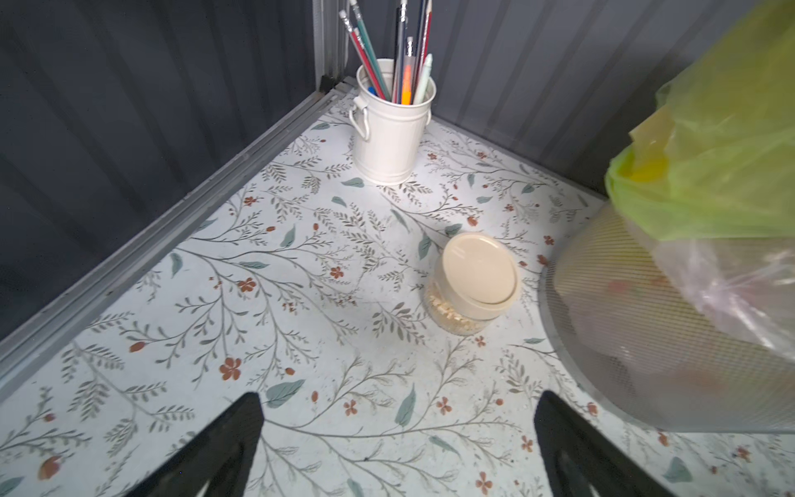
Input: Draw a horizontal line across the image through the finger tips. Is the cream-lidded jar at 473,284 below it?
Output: No.
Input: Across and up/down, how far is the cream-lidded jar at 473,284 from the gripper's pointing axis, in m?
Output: The gripper should go 0.069 metres right and 0.053 metres down.
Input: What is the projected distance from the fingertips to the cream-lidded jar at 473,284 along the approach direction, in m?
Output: Something like 0.148 metres.
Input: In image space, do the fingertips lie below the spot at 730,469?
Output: No.
